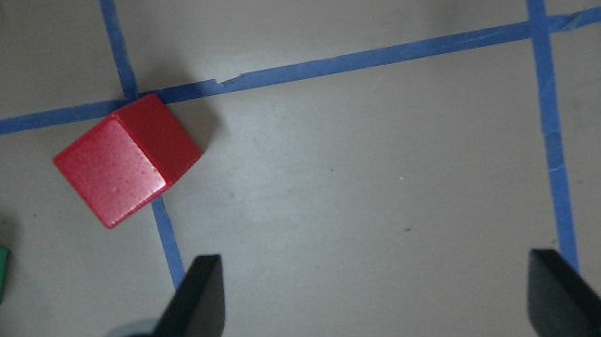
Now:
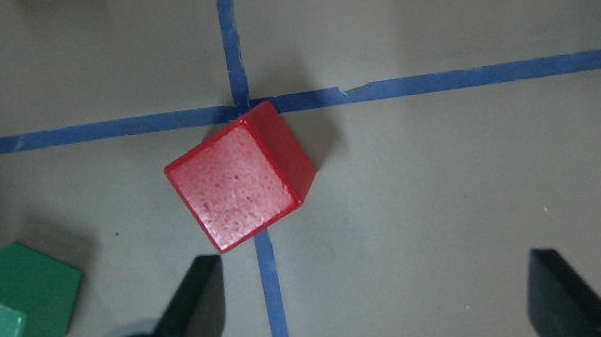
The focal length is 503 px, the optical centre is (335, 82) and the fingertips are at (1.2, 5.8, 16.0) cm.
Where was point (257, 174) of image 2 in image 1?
[131, 161]
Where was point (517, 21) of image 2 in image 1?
[364, 15]
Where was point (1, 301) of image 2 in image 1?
out of view
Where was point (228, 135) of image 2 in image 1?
[104, 128]
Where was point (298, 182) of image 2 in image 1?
[177, 164]
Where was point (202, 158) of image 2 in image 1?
[84, 148]
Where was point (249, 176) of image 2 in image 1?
[124, 163]
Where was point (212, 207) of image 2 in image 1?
[97, 191]
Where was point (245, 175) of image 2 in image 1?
[121, 162]
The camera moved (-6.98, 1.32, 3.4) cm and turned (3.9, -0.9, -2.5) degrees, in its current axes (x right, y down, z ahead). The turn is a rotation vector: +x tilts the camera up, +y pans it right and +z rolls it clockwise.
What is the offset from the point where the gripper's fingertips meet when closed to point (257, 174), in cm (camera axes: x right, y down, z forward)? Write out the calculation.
Same point in image 1: (131, 161)
Lens distortion: small
Corrected for the turn = (131, 161) rotated by (-3.9, 0.9, 2.5) degrees = (134, 187)
Shift in x = 134 - 257 = -123 px
Pixels from centre = 134 - 335 = -201 px
Depth = (focal length * move right - pixels from centre * move ahead) / shift = (503 * (-6.98) - (-201) * 3.4) / (-123) = (-3510.94 - (-683.4)) / (-123) = -2827.54 / (-123) = 23.0 cm
Right of the camera = (x - centre x) * depth / focal length = (257 - 335) * 23.0 / 503 = -3.6 cm
Down from the camera = (y - centre y) * depth / focal length = (174 - 82) * 23.0 / 503 = 4.2 cm
From the fingertips = (right, down, depth) - fingertips = (-3.6, 4.2, 23.0) - (1.2, 5.8, 16.0) = (-4.8, -1.6, 7.0) cm
Between the fingers? no
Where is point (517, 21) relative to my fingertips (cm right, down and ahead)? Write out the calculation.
Same point in image 1: (364, 15)
Lens distortion: small
Corrected for the turn = (364, 15) rotated by (-3.9, 0.9, 2.5) degrees = (374, 51)
Shift in x = 374 - 517 = -143 px
Pixels from centre = 374 - 335 = 39 px
Depth = (focal length * move right - pixels from centre * move ahead) / shift = (503 * (-6.98) - 39 * 3.4) / (-143) = (-3510.94 - 132.6) / (-143) = -3643.54 / (-143) = 25.5 cm
Right of the camera = (x - centre x) * depth / focal length = (517 - 335) * 25.5 / 503 = 9.2 cm
Down from the camera = (y - centre y) * depth / focal length = (21 - 82) * 25.5 / 503 = -3.1 cm
From the fingertips = (right, down, depth) - fingertips = (9.2, -3.1, 25.5) - (1.2, 5.8, 16.0) = (8.0, -8.9, 9.5) cm
Between the fingers? no
